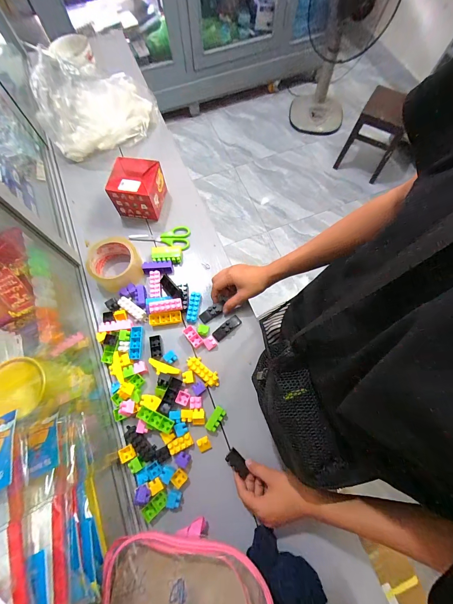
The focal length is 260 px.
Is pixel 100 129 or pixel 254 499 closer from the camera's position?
pixel 254 499

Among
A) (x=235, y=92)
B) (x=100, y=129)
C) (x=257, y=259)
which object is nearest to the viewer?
(x=100, y=129)

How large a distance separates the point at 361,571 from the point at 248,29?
8.064ft

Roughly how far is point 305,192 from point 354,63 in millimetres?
1268

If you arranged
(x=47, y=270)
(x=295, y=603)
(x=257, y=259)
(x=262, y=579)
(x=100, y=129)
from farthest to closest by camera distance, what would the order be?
(x=257, y=259)
(x=100, y=129)
(x=47, y=270)
(x=295, y=603)
(x=262, y=579)

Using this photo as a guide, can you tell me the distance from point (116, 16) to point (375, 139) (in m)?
1.837

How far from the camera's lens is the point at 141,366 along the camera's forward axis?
0.462 meters

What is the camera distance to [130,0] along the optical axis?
1.654 m

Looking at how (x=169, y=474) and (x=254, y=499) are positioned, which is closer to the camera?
(x=254, y=499)

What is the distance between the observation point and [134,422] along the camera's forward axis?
0.450m

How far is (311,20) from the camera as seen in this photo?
1599mm

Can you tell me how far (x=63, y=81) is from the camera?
65.8 cm

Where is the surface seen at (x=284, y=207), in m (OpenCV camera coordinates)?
(0.360, -0.590, 1.615)

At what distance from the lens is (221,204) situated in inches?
64.68

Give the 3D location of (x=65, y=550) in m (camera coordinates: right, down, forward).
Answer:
(-0.197, 0.304, 0.318)

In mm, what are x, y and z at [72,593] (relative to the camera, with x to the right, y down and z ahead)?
(-178, 338, 301)

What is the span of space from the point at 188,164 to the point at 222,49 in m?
0.740

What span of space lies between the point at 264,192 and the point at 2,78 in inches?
52.10

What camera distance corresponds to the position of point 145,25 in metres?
1.649

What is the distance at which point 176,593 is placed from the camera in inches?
11.77

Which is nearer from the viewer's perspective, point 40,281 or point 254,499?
point 254,499

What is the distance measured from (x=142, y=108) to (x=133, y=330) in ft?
1.918

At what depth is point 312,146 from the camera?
5.875 feet
